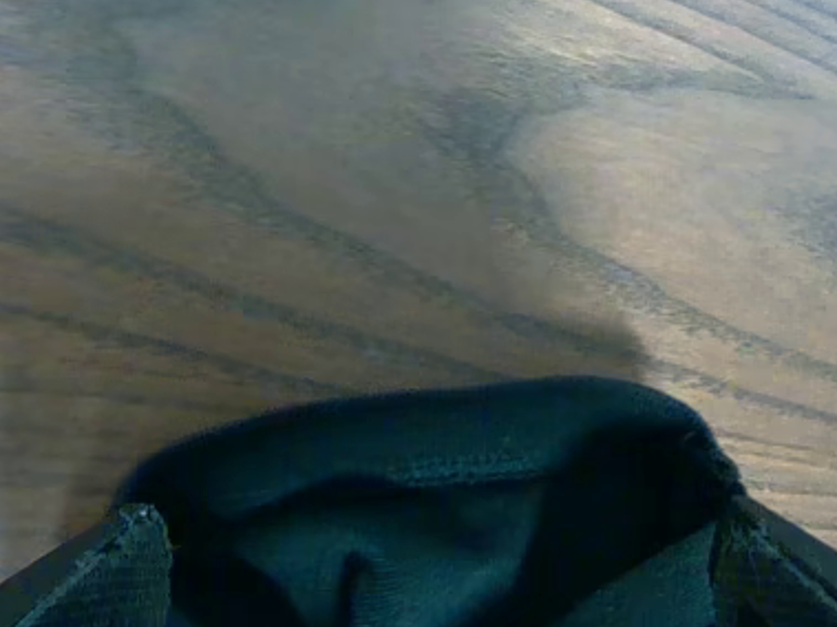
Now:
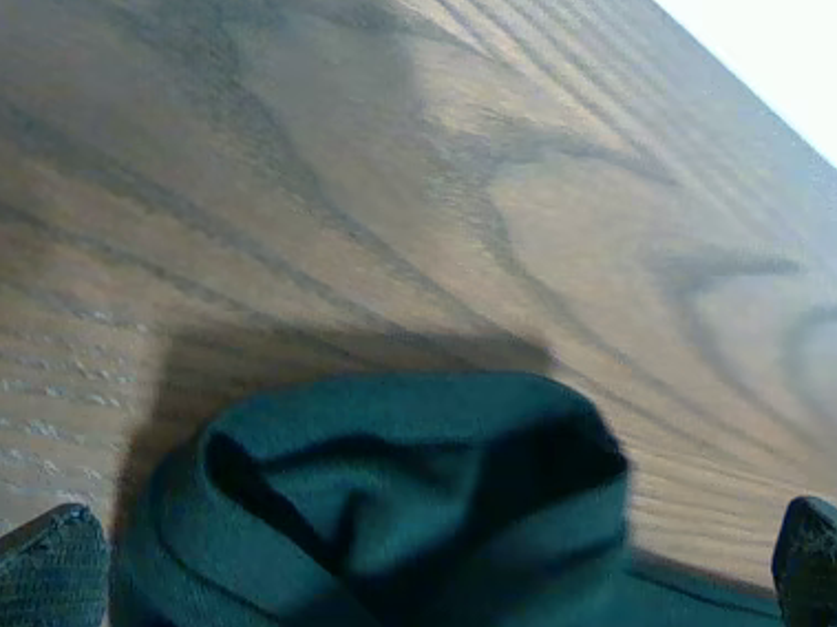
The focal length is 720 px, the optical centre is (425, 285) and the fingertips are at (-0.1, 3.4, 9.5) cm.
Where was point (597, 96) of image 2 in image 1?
[659, 6]
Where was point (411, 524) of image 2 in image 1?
[435, 598]
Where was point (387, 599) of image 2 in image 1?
out of view
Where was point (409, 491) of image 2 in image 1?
[426, 553]
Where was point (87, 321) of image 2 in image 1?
out of view
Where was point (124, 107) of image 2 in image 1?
out of view
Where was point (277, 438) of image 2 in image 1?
[238, 486]
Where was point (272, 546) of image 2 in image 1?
out of view
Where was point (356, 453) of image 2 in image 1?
[348, 504]
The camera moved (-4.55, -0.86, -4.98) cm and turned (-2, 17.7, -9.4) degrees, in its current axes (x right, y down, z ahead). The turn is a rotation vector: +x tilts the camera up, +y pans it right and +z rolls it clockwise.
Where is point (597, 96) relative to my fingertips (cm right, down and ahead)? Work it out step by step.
In image 1: (659, 6)
Lens distortion: small
Without the rotation = (659, 6) rotated by (2, -17.7, 9.4) degrees = (473, 16)
Parallax in x = 473 - 597 = -124 px
Pixels from centre = 473 - 425 = 48 px
Depth = (focal length * move right - pixels from centre * move ahead) / parallax = (720 * (-4.55) - 48 * (-4.98)) / (-124) = (-3276 - (-239.04)) / (-124) = -3036.96 / (-124) = 24.5 cm
Right of the camera = (x - centre x) * depth / focal length = (597 - 425) * 24.5 / 720 = 5.9 cm
Down from the camera = (y - centre y) * depth / focal length = (96 - 285) * 24.5 / 720 = -6.4 cm
From the fingertips = (right, down, depth) - fingertips = (5.9, -6.4, 24.5) - (-0.1, 3.4, 9.5) = (6.0, -9.8, 15.0) cm
If I closed now, would that point be between the fingertips? no
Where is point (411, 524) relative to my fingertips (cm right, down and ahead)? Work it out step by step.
In image 1: (435, 598)
Lens distortion: small
Without the rotation = (435, 598) rotated by (2, -17.7, 9.4) degrees = (156, 564)
Parallax in x = 156 - 411 = -255 px
Pixels from centre = 156 - 425 = -269 px
Depth = (focal length * move right - pixels from centre * move ahead) / parallax = (720 * (-4.55) - (-269) * (-4.98)) / (-255) = (-3276 - 1339.62) / (-255) = -4615.62 / (-255) = 18.1 cm
Right of the camera = (x - centre x) * depth / focal length = (411 - 425) * 18.1 / 720 = -0.4 cm
Down from the camera = (y - centre y) * depth / focal length = (524 - 285) * 18.1 / 720 = 6.0 cm
From the fingertips = (right, down, depth) - fingertips = (-0.4, 6.0, 18.1) - (-0.1, 3.4, 9.5) = (-0.3, 2.6, 8.6) cm
If I closed now, would that point be between the fingertips? no
